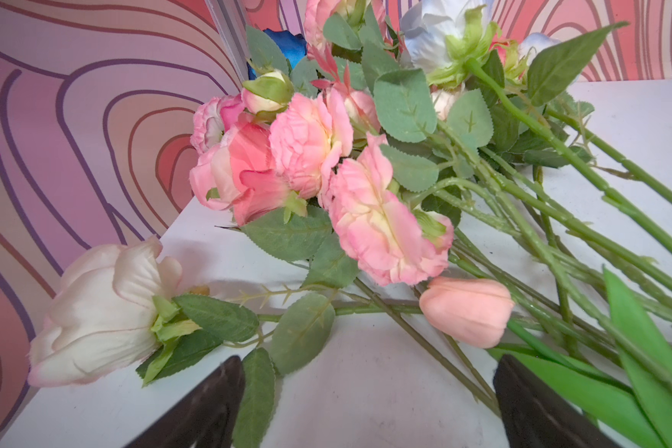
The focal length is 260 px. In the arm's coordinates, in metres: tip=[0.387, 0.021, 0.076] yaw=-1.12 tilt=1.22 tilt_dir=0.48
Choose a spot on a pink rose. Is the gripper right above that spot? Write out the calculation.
Pink rose: at (376, 225)
Where the gripper would land: (379, 408)
Gap right in the image ≈ 0.005 m
Gap up in the image ≈ 0.053 m
Image right, in the arm's axes = (cos(yaw), sin(yaw)) = (cos(-1.12), sin(-1.12)) = (0.436, -0.900)
Image up, in the arm's axes = (-sin(yaw), cos(yaw)) = (0.900, 0.436)
Move = gap right · image right + gap up · image up = 0.005 · (0.436, -0.900) + 0.053 · (0.900, 0.436) = (0.050, 0.019) m
Goal = tip + move = (0.387, 0.021) + (0.050, 0.019) = (0.437, 0.040) m
Length of the move = √(0.050² + 0.019²) = 0.053 m
Lined up (within 0.02 m)? 0.053 ≥ 0.02, so no
